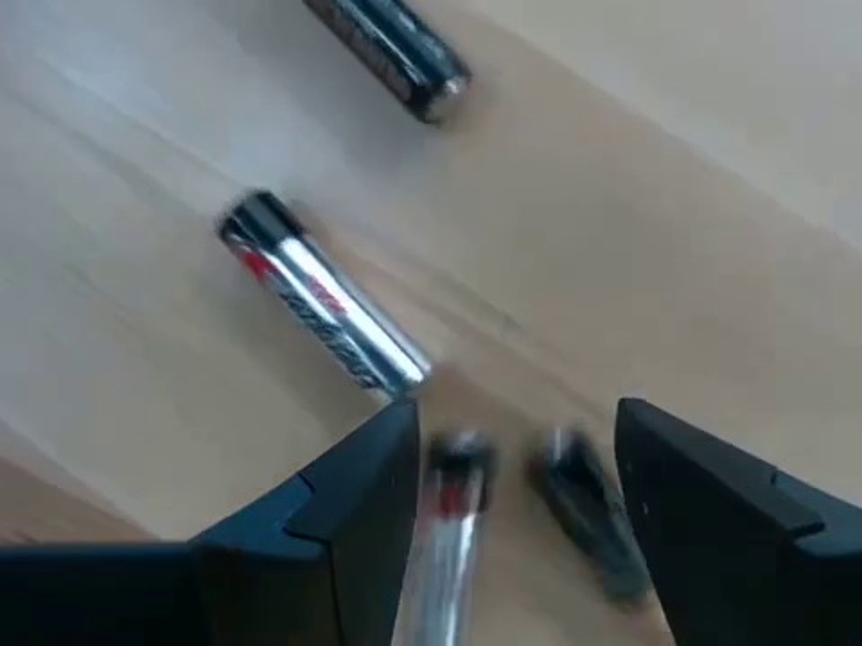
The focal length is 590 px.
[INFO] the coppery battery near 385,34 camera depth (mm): 108
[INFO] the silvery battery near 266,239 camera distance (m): 0.11
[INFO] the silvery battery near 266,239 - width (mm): 12
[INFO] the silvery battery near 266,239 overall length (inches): 2
